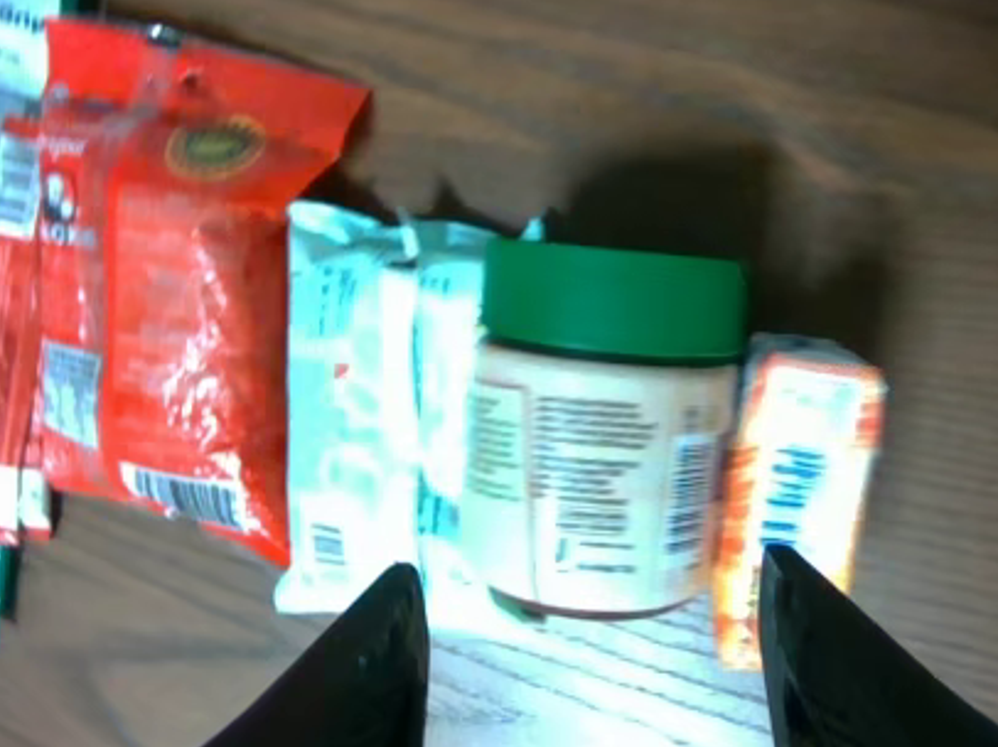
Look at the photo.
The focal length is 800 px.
What's the forward offset of the jar from the fingertips along the tool axis? 76 mm.
What's the forward offset of the red snack packet seen at <195, 129> from the fingertips along the tool axis? 178 mm.
Left of the end effector or right of it, where's the red snack packet seen at <195, 129>? Left.
What's the horizontal offset of the jar from the tool tip in this view? 7 mm right.
In the wrist camera, up or down from the end effector centerline, how far is the red snack packet seen at <195, 129>? 26 mm up.
